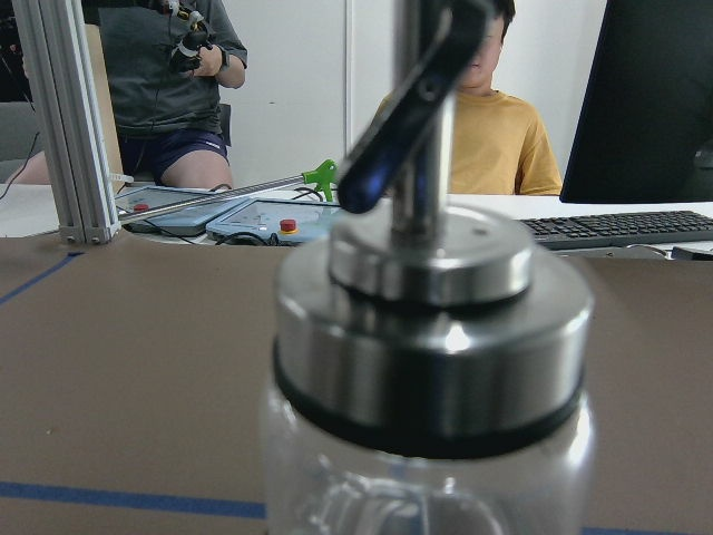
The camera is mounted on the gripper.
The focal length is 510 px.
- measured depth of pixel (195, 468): 30.4 centimeters.
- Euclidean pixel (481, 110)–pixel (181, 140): 88.0 centimeters.
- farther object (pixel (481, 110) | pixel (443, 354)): Pixel (481, 110).
